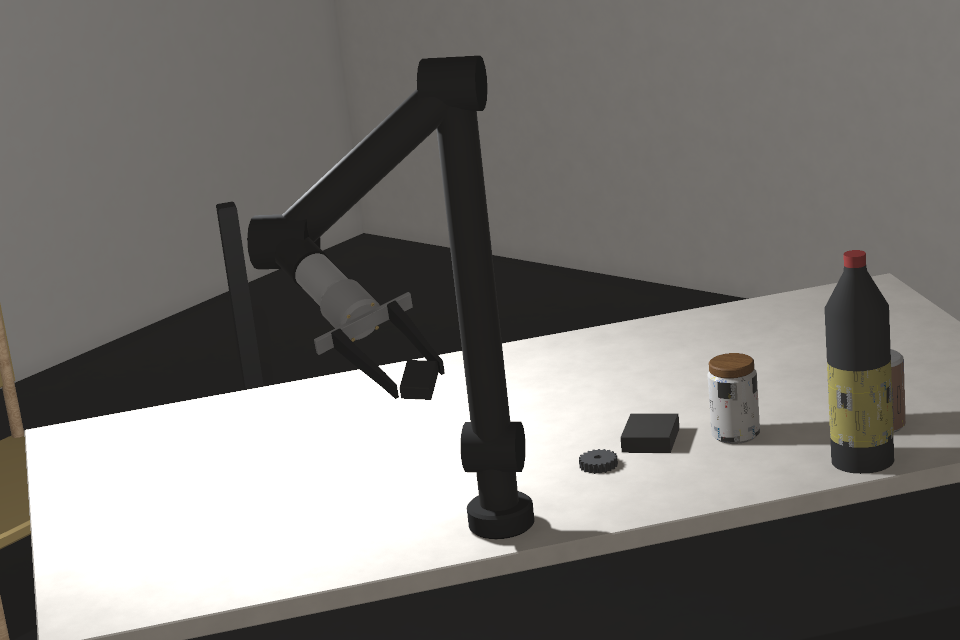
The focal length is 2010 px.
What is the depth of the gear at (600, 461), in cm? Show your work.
Physical span ~ 5.5 cm
Endpoints: (579, 461), (617, 461)
Span in pixels = 617 - 579 = 38 px
Depth = focal length * physical span / span in pixels = 2010 * 5.5 / 38 = 290.9 cm
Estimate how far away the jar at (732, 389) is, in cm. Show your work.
Physical span ~ 13.2 cm
Endpoints: (730, 353), (736, 443)
Span in pixels = sqrt((736 - 730)**2 + (443 - 353)**2) = 90 px
Depth = focal length * physical span / span in pixels = 2010 * 13.2 / 90 = 294.8 cm
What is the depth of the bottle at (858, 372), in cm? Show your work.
Physical span ~ 31.9 cm
Endpoints: (854, 250), (862, 473)
Span in pixels = sqrt((862 - 854)**2 + (473 - 250)**2) = 223 px
Depth = focal length * physical span / span in pixels = 2010 * 31.9 / 223 = 287.5 cm
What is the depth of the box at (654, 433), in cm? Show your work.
Physical span ~ 8.1 cm
Endpoints: (622, 433), (677, 433)
Span in pixels = 677 - 622 = 55 px
Depth = focal length * physical span / span in pixels = 2010 * 8.1 / 55 = 296.0 cm
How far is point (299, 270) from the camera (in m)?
2.507
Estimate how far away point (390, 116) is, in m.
2.546
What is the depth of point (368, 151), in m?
2.538
